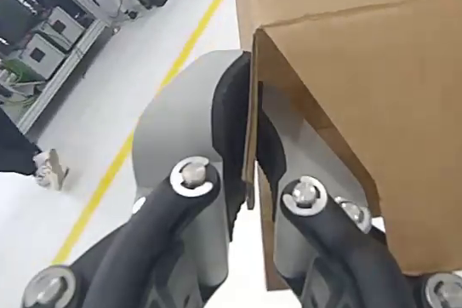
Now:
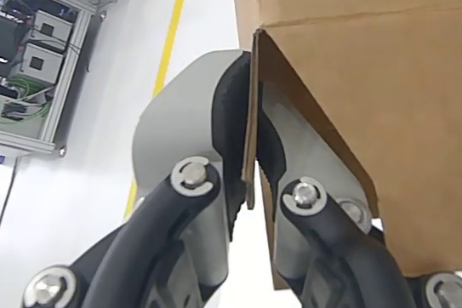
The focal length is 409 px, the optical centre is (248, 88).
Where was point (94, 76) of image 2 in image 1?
[87, 83]
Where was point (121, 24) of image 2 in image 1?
[130, 43]
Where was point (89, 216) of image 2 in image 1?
[36, 220]
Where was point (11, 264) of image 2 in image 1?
out of view
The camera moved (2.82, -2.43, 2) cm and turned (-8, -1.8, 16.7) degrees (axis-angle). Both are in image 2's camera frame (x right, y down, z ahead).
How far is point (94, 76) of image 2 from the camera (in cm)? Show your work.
Same point in image 1: (87, 83)
Lens distortion: small
With the camera's turn undone = (87, 83) rotated by (8, 1.8, -16.7) degrees = (98, 71)
Parallax in y = 71 - 76 = -5 px, too small to triangulate
Depth by eye ≈ 297.7 cm
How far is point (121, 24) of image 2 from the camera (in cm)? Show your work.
Same point in image 1: (130, 43)
Lens distortion: small
With the camera's turn undone = (130, 43) rotated by (8, 1.8, -16.7) degrees = (125, 20)
Parallax in x = 125 - 121 = 4 px, too small to triangulate
Depth by eye ≈ 291.2 cm
